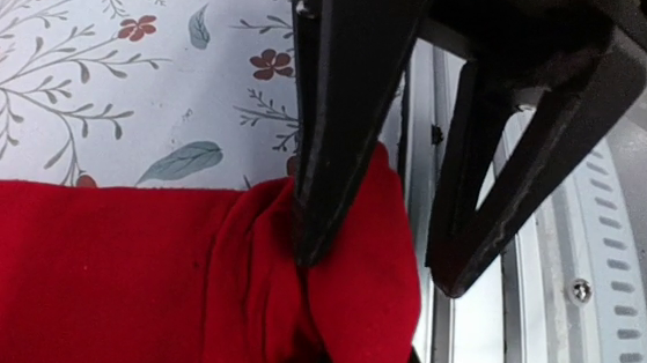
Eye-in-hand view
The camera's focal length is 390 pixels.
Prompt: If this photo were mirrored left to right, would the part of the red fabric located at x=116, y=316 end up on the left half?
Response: no

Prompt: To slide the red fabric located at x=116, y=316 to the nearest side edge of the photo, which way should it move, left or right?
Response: left

